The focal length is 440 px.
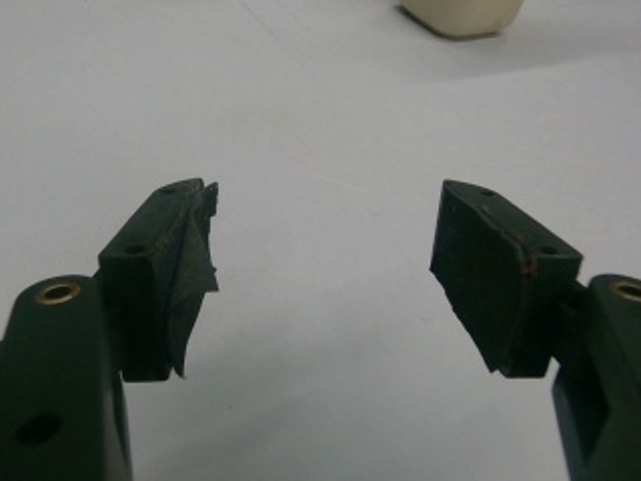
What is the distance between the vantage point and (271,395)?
0.136 m

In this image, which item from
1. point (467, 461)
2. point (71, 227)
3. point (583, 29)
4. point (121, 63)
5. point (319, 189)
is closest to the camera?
point (467, 461)

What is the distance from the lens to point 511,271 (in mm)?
83

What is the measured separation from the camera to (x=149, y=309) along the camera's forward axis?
0.253ft

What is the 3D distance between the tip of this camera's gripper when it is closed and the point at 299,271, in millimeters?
65

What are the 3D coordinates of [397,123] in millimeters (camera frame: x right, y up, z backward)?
(44, 67, -252)

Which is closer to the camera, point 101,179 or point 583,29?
point 101,179

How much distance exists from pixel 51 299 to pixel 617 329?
0.295 feet

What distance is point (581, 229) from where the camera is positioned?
0.709 feet

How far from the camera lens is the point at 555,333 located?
0.269 feet

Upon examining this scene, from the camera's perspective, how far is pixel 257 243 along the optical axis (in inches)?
6.92

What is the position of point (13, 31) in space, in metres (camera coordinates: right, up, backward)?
(-0.186, 0.127, -0.252)

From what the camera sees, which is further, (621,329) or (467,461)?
(467,461)

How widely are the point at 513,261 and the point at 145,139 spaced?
7.13 inches

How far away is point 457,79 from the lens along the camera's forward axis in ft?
0.986

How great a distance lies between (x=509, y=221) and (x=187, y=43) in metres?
0.254

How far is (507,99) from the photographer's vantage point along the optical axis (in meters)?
0.293

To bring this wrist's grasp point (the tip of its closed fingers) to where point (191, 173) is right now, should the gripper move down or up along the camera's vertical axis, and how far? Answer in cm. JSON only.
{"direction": "up", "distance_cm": 2.6}

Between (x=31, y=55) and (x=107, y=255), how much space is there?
0.234 meters

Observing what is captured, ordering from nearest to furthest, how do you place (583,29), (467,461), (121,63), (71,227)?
(467,461) < (71,227) < (121,63) < (583,29)

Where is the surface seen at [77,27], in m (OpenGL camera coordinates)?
(-0.154, 0.135, -0.267)

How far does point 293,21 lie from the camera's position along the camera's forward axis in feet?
1.053

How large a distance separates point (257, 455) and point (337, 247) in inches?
3.40

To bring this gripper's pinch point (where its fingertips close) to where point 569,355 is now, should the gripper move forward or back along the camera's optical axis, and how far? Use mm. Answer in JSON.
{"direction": "back", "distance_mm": 31}

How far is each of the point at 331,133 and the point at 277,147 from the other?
0.033 meters

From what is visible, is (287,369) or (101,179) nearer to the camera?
(287,369)

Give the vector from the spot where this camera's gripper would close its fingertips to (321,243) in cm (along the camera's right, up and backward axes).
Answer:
(0.1, -0.6, -7.4)
